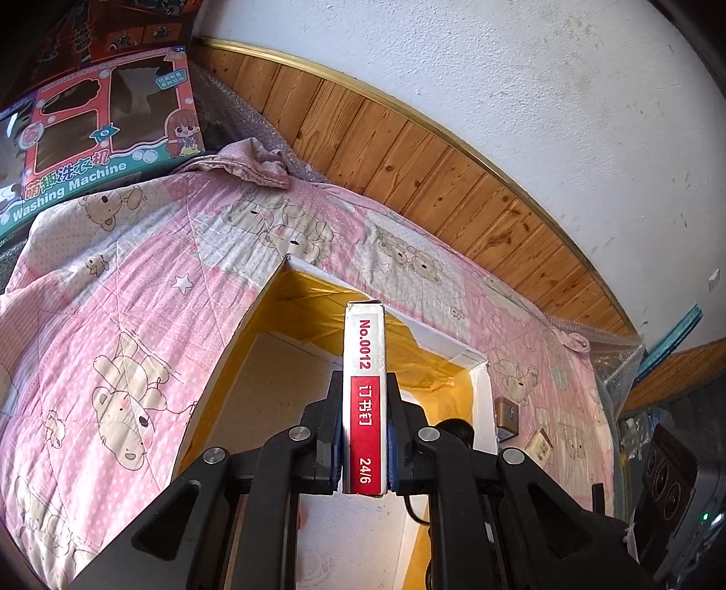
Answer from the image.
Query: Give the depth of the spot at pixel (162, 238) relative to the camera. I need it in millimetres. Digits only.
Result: 295
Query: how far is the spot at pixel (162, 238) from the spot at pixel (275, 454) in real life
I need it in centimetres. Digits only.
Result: 36
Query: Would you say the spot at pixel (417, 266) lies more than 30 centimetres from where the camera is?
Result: yes
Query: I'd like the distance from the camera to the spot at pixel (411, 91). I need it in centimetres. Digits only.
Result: 39
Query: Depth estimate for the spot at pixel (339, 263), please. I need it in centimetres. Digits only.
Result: 43
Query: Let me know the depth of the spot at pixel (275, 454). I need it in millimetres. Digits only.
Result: 69
